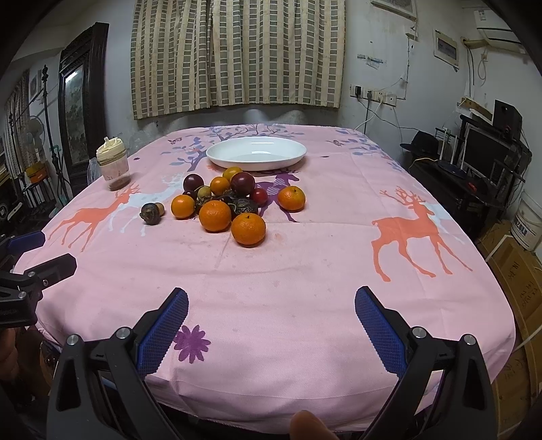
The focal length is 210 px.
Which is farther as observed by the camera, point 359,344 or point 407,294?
point 407,294

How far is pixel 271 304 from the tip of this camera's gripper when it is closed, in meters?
0.065

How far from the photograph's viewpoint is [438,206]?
1.121 ft

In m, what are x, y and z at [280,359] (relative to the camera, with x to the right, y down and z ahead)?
(0.007, 0.100, 0.140)

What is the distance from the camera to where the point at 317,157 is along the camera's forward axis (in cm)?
53.1

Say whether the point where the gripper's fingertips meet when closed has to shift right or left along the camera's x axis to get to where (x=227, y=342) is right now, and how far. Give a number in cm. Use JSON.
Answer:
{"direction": "left", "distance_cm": 3.7}

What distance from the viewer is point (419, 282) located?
0.671ft

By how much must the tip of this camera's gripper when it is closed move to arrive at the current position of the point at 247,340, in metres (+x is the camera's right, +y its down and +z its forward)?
(-0.021, 0.053, 0.023)

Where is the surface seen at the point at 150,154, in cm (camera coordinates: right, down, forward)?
(-42.1, -26.4, 60.0)

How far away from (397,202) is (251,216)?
279mm

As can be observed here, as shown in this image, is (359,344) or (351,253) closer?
(359,344)

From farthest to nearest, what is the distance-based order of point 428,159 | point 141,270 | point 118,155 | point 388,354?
point 428,159 → point 118,155 → point 141,270 → point 388,354

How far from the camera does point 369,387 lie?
11.7 cm

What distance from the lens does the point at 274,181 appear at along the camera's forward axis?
412 mm

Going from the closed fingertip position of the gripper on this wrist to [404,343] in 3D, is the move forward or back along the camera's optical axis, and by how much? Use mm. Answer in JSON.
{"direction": "back", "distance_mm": 70}

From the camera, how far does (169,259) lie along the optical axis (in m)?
0.238

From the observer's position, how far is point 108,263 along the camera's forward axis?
226mm

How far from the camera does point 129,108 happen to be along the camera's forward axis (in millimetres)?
1138

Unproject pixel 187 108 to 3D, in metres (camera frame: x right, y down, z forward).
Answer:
(-0.527, -0.755, 1.053)

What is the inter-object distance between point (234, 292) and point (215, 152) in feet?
1.459

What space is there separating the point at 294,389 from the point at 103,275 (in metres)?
0.260

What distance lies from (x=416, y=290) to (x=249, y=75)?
53.35 inches

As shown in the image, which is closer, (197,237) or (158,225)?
(197,237)

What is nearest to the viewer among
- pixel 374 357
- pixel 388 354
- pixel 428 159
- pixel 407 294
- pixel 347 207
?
pixel 388 354

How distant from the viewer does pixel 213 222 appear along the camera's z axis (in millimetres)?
270

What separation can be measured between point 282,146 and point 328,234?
392 millimetres

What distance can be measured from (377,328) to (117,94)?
1976mm
